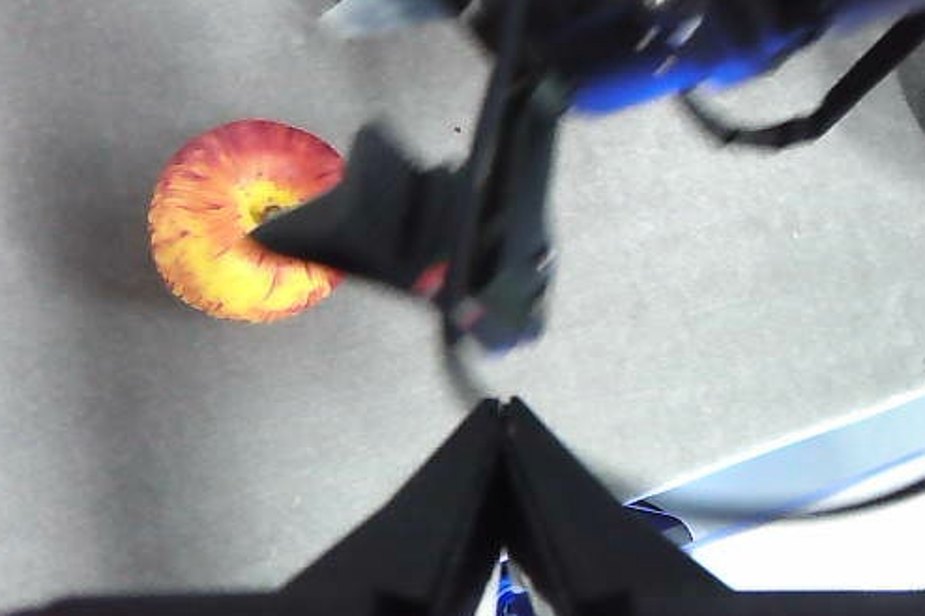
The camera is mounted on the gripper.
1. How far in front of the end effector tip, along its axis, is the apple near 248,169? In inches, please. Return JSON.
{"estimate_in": 7.1}
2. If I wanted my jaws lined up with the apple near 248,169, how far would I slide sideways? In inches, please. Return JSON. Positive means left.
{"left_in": 3.5}
